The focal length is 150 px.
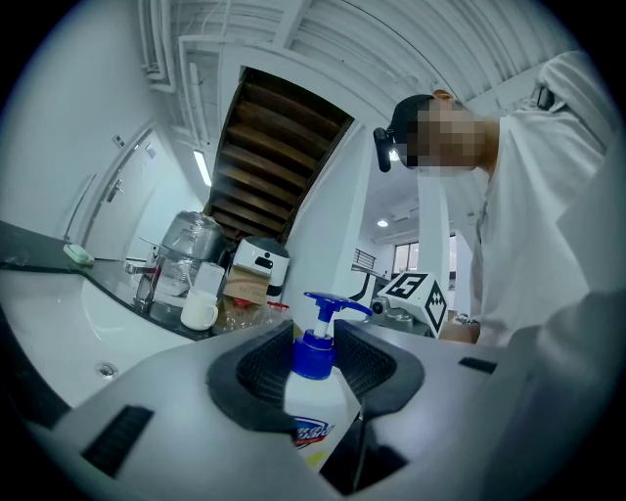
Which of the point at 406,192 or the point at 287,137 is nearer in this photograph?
the point at 287,137

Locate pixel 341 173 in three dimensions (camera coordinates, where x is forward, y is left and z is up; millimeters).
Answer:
(1381, -294, 772)

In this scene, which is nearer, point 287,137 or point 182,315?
point 182,315

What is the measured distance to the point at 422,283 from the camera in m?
0.168

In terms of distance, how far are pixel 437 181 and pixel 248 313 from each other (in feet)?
7.168

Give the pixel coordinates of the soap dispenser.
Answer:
(316, 392)

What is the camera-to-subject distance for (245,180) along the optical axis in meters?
1.763

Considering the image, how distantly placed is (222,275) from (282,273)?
0.613m

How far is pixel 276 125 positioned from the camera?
134.6 centimetres

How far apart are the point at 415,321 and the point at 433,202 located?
1.650 m

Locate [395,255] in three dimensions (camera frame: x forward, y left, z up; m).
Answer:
(8.257, -5.012, -0.358)

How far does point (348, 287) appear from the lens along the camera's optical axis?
1172mm

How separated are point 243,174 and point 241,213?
62.1 cm

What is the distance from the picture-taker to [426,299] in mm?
143

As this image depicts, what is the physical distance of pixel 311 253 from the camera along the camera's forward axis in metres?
1.296

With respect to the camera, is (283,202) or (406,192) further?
(406,192)

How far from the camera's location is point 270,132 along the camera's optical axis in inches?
56.72

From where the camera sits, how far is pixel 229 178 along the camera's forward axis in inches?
70.99
